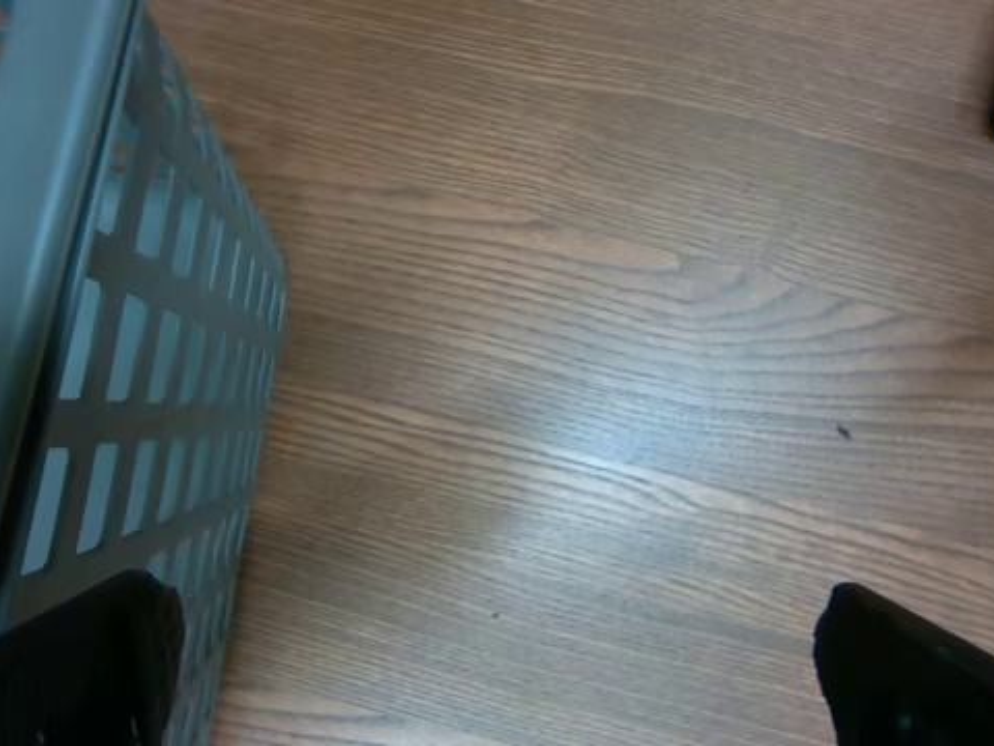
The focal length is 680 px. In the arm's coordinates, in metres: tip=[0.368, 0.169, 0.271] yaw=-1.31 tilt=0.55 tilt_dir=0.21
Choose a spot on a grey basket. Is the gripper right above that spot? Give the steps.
Grey basket: at (23, 318)
Where the gripper would land: (475, 486)
Error right in the picture ≈ -0.072 m
Error up in the picture ≈ 0.043 m
Picture right, in the arm's axes = (cos(yaw), sin(yaw)) = (cos(-1.31), sin(-1.31)) = (0.258, -0.966)
Picture up, in the arm's axes = (-sin(yaw), cos(yaw)) = (0.966, 0.258)
Move = error right * picture right + error up * picture up = -0.072 * (0.258, -0.966) + 0.043 * (0.966, 0.258) = (0.023, 0.081) m
New position = tip + move = (0.368, 0.169) + (0.023, 0.081) = (0.391, 0.250) m
Length of the move = sqrt(0.023^2 + 0.081^2) = 0.084 m
Lined up (within 0.02 m)? 0.084 >= 0.02, so no
